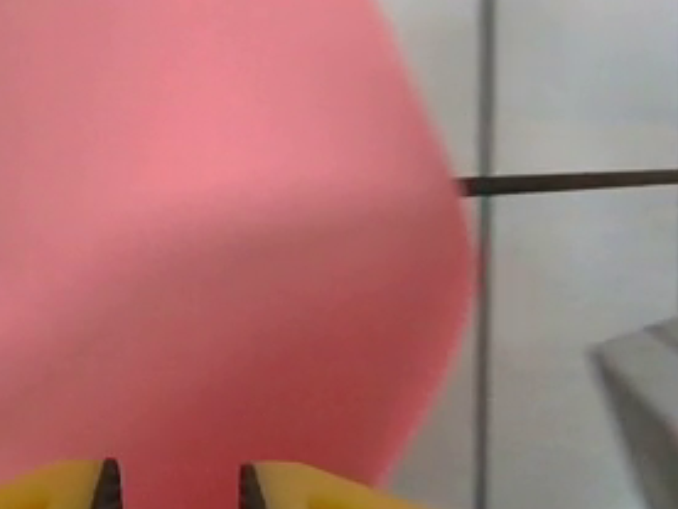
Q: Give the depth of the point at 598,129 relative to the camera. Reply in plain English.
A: The depth of the point at 598,129 is 9.6 inches.
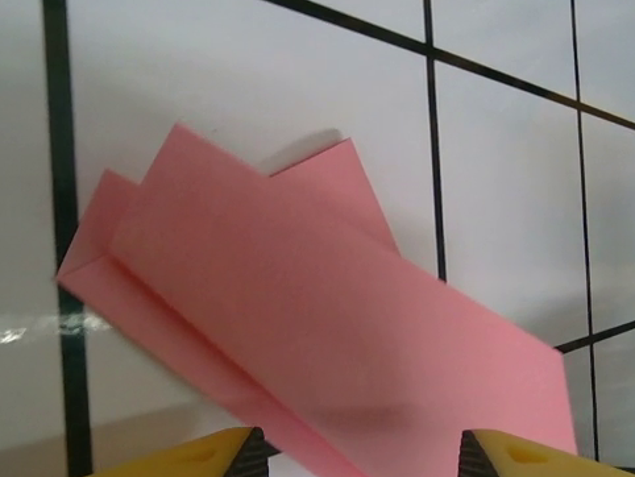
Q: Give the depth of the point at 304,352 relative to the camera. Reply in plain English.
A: The depth of the point at 304,352 is 3.8 inches.
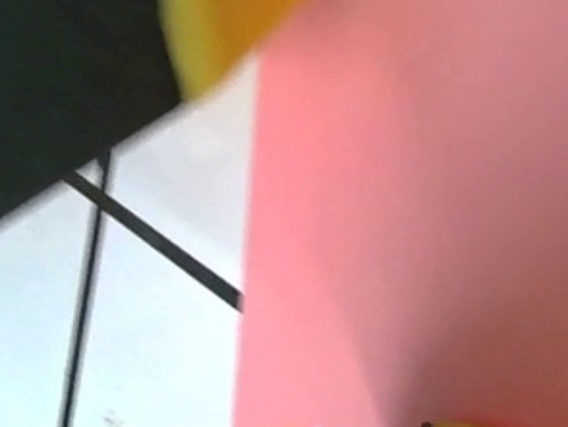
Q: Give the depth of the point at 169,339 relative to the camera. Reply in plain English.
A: The depth of the point at 169,339 is 6.3 inches.
